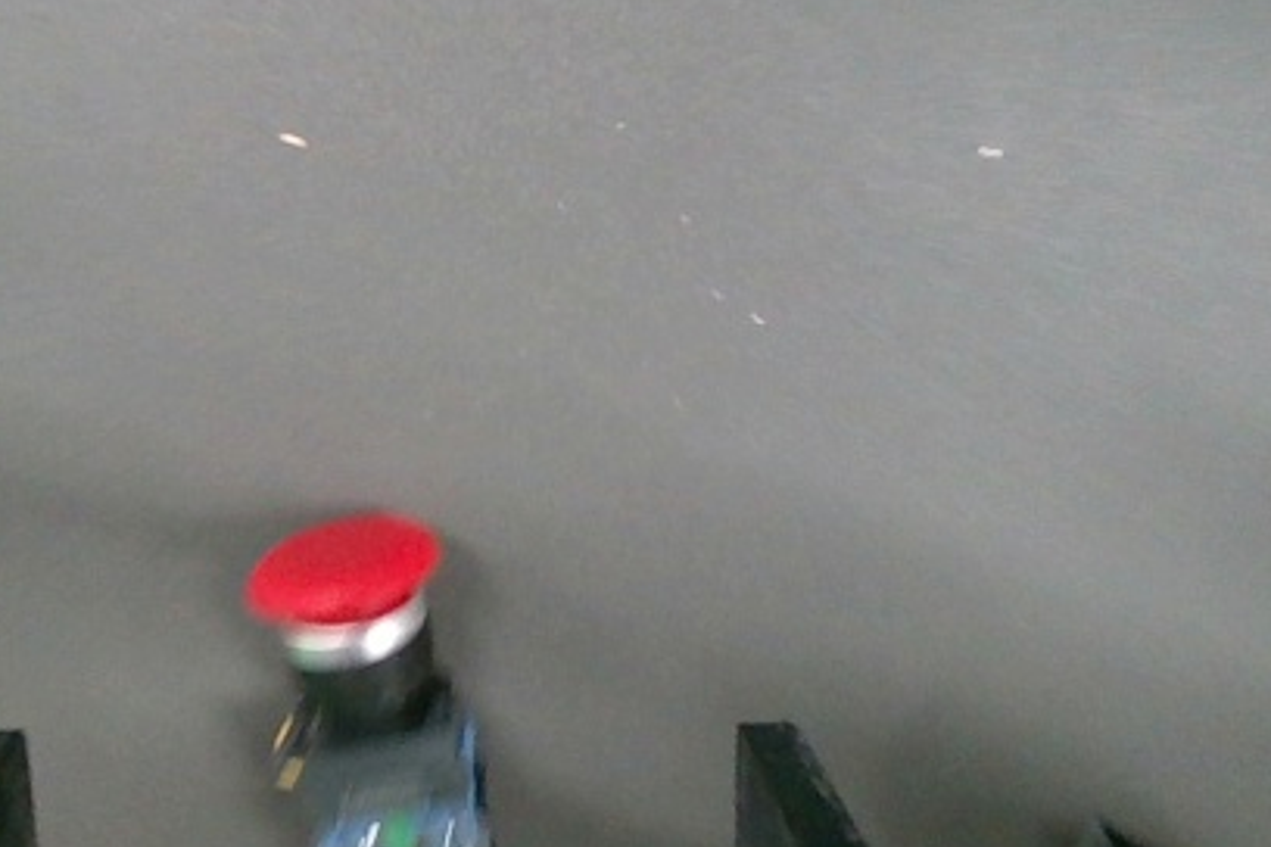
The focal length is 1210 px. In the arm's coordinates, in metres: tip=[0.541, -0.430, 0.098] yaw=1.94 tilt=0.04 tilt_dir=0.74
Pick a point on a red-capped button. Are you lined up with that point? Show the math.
Red-capped button: pixel (341, 571)
Spot straight below the gripper: (406, 620)
Offset right in the image ≈ -0.013 m
Offset up in the image ≈ 0.009 m
Image right, in the arm's axes = (cos(yaw), sin(yaw)) = (cos(1.94), sin(1.94)) = (-0.361, 0.933)
Image up, in the arm's axes = (-sin(yaw), cos(yaw)) = (-0.933, -0.361)
Move = offset right · image right + offset up · image up = -0.013 · (-0.361, 0.933) + 0.009 · (-0.933, -0.361) = (-0.004, -0.015) m
Goal = tip + move = (0.541, -0.430) + (-0.004, -0.015) = (0.537, -0.445) m
Length of the move = √((-0.004)² + (-0.015)²) = 0.016 m
Lined up (within 0.02 m)? 0.016 < 0.02, so yes
